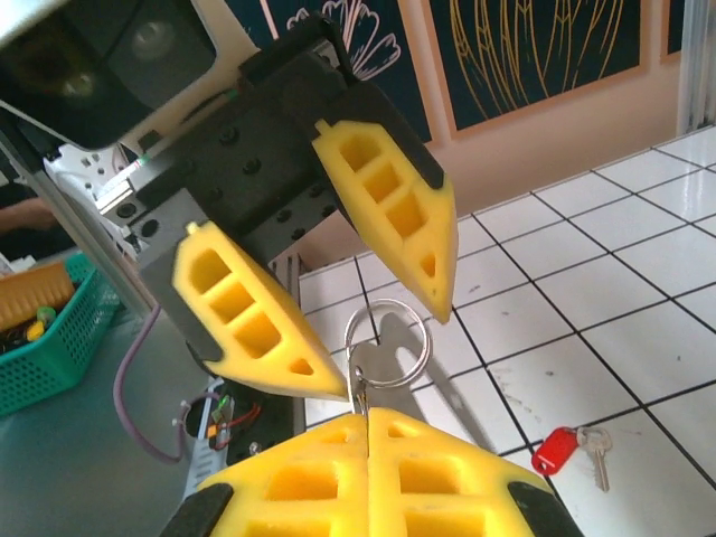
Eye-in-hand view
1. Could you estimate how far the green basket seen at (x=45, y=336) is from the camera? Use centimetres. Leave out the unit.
60.5
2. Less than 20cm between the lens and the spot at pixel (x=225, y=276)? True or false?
True
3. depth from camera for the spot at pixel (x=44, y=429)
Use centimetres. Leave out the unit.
61.5
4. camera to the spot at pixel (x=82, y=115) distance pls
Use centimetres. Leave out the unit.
10.6
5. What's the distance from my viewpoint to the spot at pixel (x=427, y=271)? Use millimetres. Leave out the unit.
126
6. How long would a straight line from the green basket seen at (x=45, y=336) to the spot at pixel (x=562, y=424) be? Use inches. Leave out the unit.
25.6
